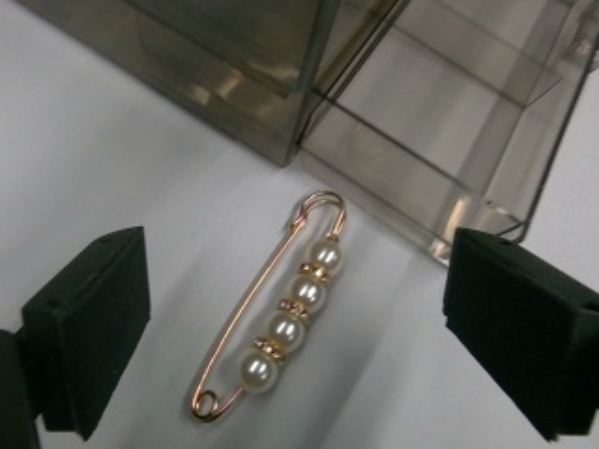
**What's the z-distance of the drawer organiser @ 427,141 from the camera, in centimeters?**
15.4 cm or so.

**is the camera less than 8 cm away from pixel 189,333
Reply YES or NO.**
NO

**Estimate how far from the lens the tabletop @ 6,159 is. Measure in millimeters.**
Its depth is about 120 mm.

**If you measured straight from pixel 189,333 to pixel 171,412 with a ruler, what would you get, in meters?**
0.021 m or so.

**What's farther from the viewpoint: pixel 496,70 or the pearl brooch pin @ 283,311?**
I'd go with pixel 496,70.

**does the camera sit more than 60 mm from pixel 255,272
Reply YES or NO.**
YES

